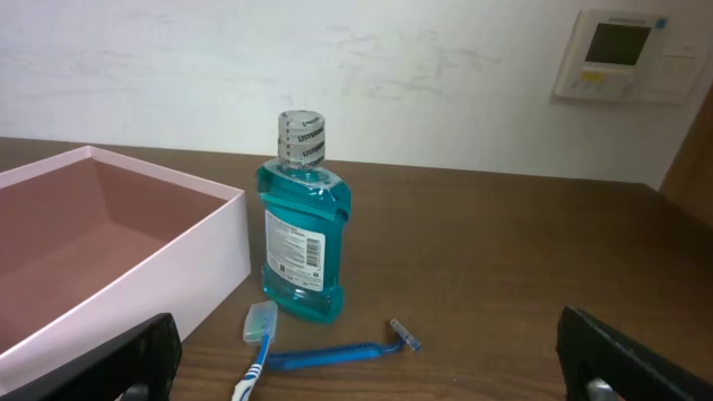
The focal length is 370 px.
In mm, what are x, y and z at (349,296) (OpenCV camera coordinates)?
(-6, 91, 349)

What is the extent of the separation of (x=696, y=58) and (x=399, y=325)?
24.86 inches

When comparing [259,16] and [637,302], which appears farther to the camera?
[259,16]

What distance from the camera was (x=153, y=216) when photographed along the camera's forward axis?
0.37 metres

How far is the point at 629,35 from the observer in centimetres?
53.3

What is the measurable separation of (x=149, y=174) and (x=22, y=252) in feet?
0.45

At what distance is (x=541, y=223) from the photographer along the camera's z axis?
0.51 metres

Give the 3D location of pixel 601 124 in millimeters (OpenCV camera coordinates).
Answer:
(412, -127, 612)

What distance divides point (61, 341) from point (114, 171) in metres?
0.22

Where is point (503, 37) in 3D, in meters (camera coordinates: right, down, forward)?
(0.218, -0.241, 0.539)

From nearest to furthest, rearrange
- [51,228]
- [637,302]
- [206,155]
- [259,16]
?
[51,228], [637,302], [259,16], [206,155]

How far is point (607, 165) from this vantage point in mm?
650

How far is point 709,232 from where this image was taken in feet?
1.76

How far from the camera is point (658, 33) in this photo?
53.4 centimetres

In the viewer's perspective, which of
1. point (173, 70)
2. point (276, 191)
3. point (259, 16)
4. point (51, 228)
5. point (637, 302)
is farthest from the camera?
point (173, 70)

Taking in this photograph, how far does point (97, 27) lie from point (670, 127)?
919 millimetres

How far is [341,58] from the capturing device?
0.55 metres

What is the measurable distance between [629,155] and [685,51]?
0.17 m

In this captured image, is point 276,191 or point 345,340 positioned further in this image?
point 345,340

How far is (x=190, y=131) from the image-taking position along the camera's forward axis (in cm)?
60.0

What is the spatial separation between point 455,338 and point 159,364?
0.28 meters

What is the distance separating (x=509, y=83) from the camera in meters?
0.57

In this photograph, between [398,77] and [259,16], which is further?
[398,77]
